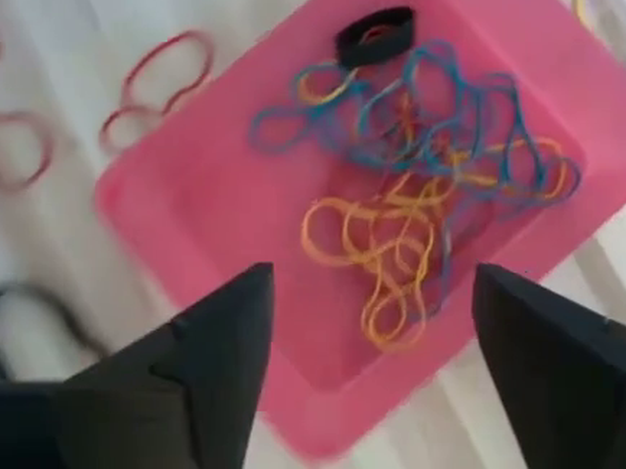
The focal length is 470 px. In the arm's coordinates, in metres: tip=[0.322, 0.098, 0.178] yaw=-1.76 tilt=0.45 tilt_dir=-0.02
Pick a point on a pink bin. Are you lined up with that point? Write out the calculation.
Pink bin: pixel (204, 201)
Spot straight below the gripper: (379, 263)
Offset right in the image ≈ -0.112 m
Offset up in the image ≈ 0.039 m
Image right, in the arm's axes = (cos(yaw), sin(yaw)) = (cos(-1.76), sin(-1.76)) = (-0.188, -0.982)
Image up, in the arm's axes = (-sin(yaw), cos(yaw)) = (0.982, -0.188)
Move = offset right * image right + offset up * image up = -0.112 * (-0.188, -0.982) + 0.039 * (0.982, -0.188) = (0.059, 0.103) m
Goal = tip + move = (0.322, 0.098) + (0.059, 0.103) = (0.381, 0.201) m
Length of the move = sqrt(0.059^2 + 0.103^2) = 0.119 m
Lined up (within 0.02 m)? 0.119 >= 0.02, so no
